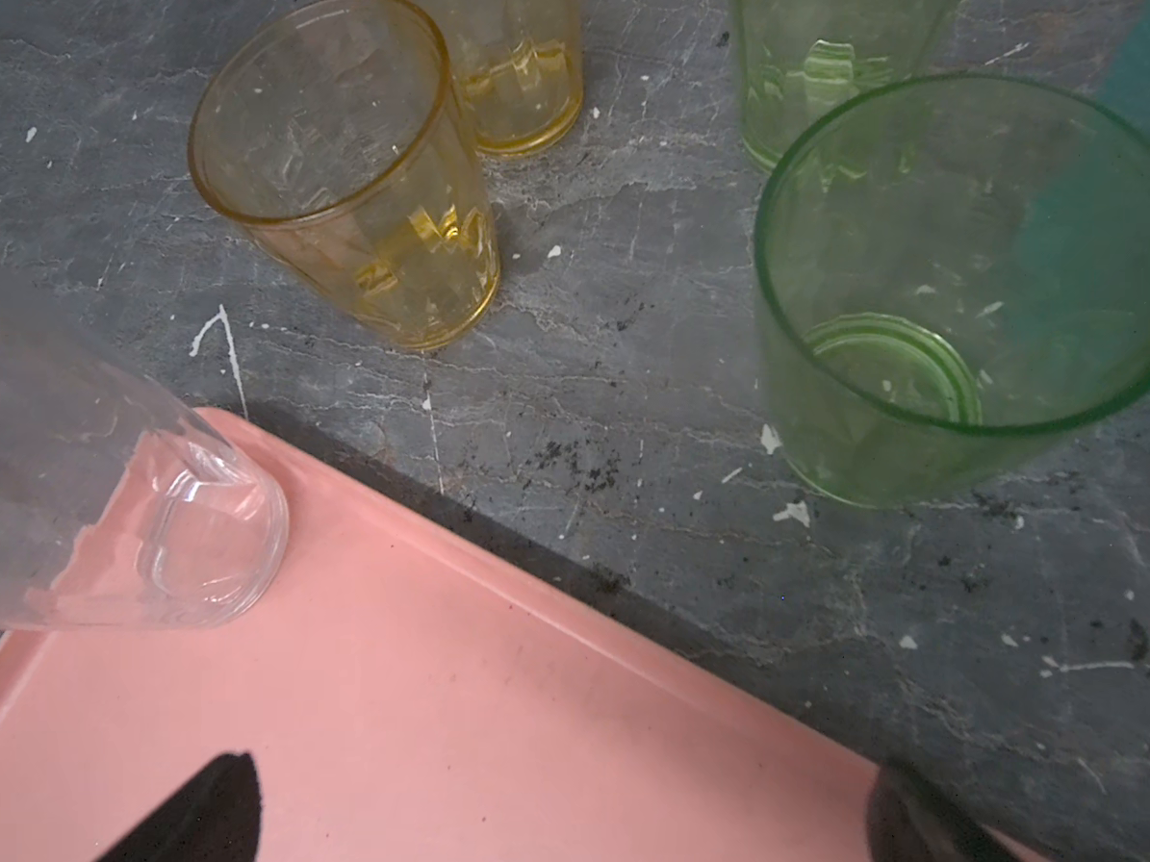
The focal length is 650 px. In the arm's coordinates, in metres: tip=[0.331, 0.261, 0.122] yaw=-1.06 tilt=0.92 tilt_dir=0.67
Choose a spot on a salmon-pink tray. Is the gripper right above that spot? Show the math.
Salmon-pink tray: at (547, 814)
Where the gripper would land: (626, 758)
Gap right in the image ≈ -0.023 m
Gap up in the image ≈ -0.013 m
Image right, in the arm's axes = (cos(yaw), sin(yaw)) = (cos(-1.06), sin(-1.06)) = (0.489, -0.872)
Image up, in the arm's axes = (-sin(yaw), cos(yaw)) = (0.872, 0.489)
Move = gap right × image right + gap up × image up = -0.023 × (0.489, -0.872) + (-0.013) × (0.872, 0.489) = (-0.023, 0.014) m
New position = tip + move = (0.331, 0.261) + (-0.023, 0.014) = (0.308, 0.275) m
Distance to move = √((-0.023)² + 0.014²) = 0.027 m
Lined up (within 0.02 m)? 0.027 ≥ 0.02, so no
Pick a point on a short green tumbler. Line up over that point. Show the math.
Short green tumbler: at (951, 365)
Where the gripper would land: (626, 758)
Gap right in the image ≈ 0.113 m
Gap up in the image ≈ 0.107 m
Image right, in the arm's axes = (cos(yaw), sin(yaw)) = (cos(-1.06), sin(-1.06)) = (0.489, -0.872)
Image up, in the arm's axes = (-sin(yaw), cos(yaw)) = (0.872, 0.489)
Move = gap right × image right + gap up × image up = 0.113 × (0.489, -0.872) + 0.107 × (0.872, 0.489) = (0.149, -0.046) m
New position = tip + move = (0.331, 0.261) + (0.149, -0.046) = (0.480, 0.215) m
Distance to move = √(0.149² + (-0.046)²) = 0.156 m
Lined up before moving (within 0.02 m)? 0.156 ≥ 0.02, so no
